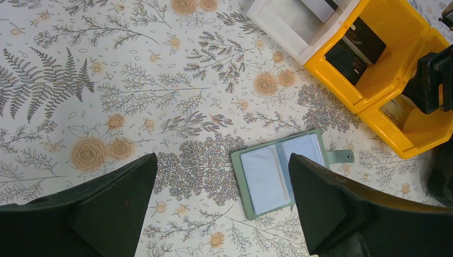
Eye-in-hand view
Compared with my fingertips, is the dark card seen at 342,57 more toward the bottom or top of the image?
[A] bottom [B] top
B
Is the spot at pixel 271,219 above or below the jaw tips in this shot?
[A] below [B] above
A
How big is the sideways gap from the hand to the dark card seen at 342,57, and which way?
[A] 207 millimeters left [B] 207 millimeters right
B
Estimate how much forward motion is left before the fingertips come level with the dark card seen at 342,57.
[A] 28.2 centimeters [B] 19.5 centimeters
A
